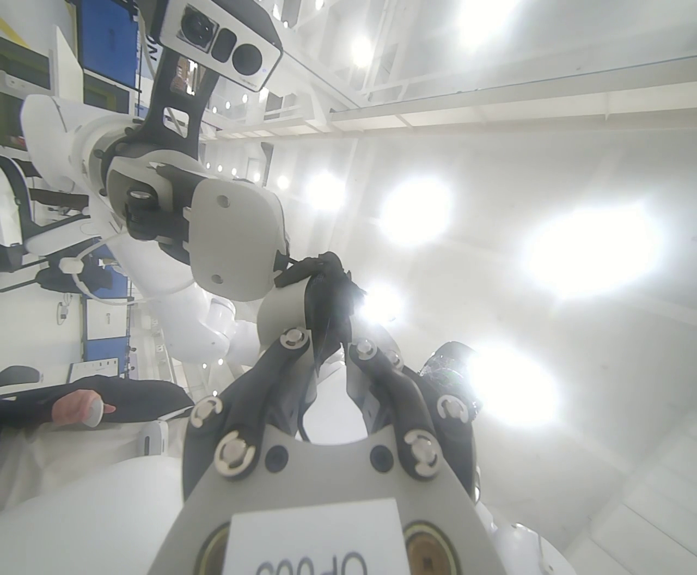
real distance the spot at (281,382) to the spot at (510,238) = 479.1 cm
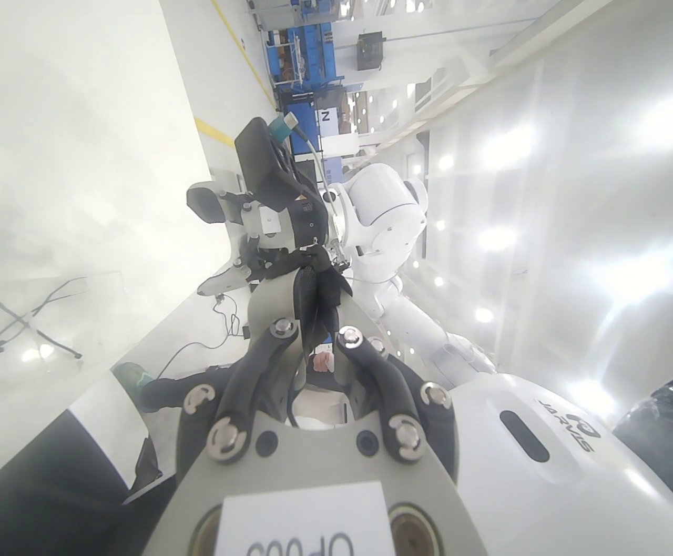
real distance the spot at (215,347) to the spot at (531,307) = 460.2 cm
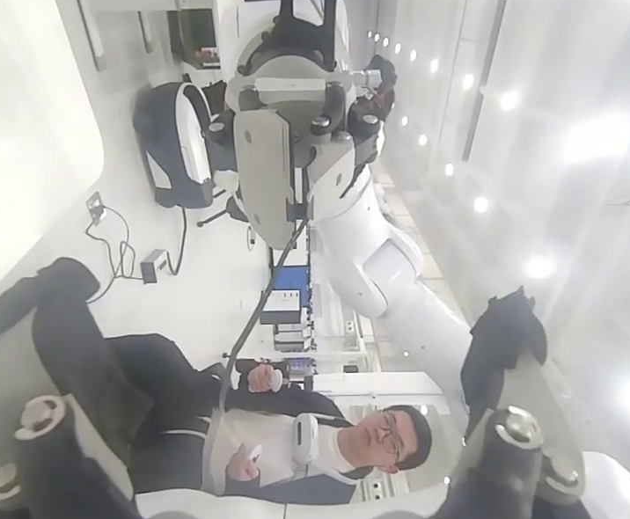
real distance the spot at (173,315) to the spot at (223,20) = 172.0 cm
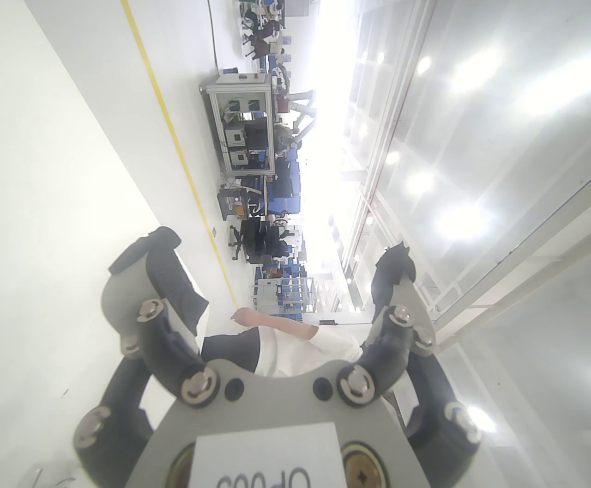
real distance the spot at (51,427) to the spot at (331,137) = 670.9 cm
